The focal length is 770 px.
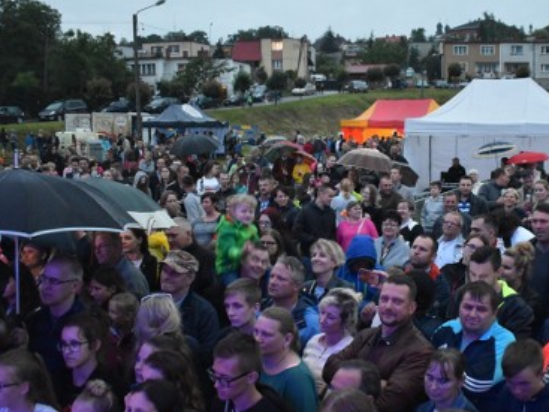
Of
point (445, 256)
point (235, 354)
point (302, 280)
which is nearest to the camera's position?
point (235, 354)

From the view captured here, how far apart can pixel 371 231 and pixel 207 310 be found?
12.2 ft

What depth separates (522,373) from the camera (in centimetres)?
355

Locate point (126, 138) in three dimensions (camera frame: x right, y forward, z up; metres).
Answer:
(-5.96, 32.24, 2.72)

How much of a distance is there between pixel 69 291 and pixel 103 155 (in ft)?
83.5

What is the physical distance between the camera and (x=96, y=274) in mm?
5527

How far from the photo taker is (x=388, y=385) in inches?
152

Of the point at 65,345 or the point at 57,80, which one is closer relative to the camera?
the point at 65,345

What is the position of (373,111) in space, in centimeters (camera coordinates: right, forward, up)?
(407, 3175, 389)

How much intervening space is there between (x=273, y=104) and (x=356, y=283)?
5544 centimetres

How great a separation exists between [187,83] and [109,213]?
189ft

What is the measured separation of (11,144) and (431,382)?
120ft

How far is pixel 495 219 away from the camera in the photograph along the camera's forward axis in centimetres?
720

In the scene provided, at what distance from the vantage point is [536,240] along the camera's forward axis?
6.80 m

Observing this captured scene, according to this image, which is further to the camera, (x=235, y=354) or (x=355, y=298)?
(x=355, y=298)

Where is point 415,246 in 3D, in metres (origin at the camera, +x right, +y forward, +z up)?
(1.16, 6.30, -0.33)

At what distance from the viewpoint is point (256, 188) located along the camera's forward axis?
13743mm

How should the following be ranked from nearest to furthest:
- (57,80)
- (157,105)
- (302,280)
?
(302,280) < (157,105) < (57,80)

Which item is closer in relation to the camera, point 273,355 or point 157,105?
point 273,355

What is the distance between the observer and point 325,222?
917 cm

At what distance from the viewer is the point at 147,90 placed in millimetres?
62537

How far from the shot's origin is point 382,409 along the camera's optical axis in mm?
3790

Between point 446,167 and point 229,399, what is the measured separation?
18472 mm
